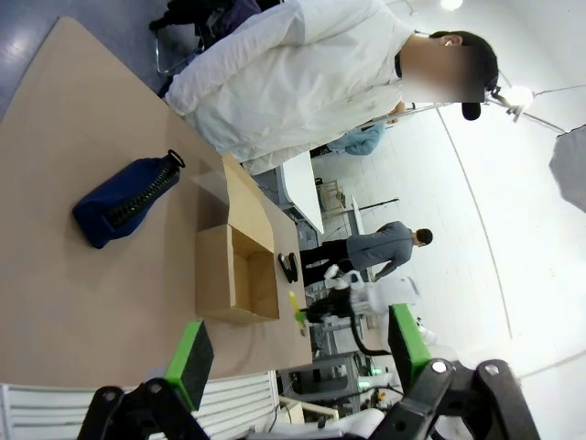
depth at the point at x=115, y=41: 5 ft
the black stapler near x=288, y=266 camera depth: 4 ft
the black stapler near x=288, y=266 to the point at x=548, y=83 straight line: 16 ft
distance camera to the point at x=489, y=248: 13 ft
